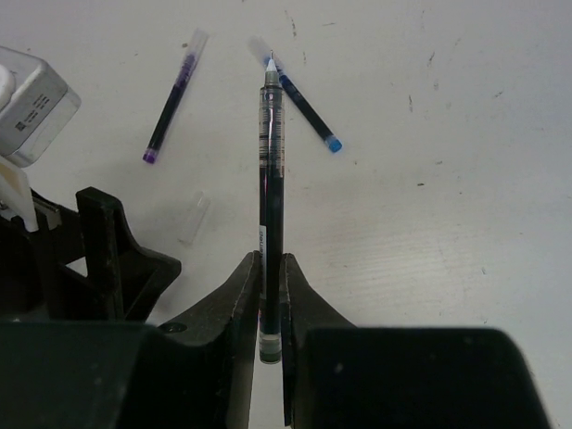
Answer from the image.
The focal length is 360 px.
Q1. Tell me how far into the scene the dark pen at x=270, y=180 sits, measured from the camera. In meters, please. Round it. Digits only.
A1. 0.14

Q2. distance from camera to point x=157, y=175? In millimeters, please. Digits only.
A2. 328

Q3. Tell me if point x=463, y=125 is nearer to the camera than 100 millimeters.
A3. No

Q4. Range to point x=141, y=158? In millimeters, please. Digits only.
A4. 338

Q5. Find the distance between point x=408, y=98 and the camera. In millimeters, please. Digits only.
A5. 290

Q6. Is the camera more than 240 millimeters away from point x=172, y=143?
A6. Yes

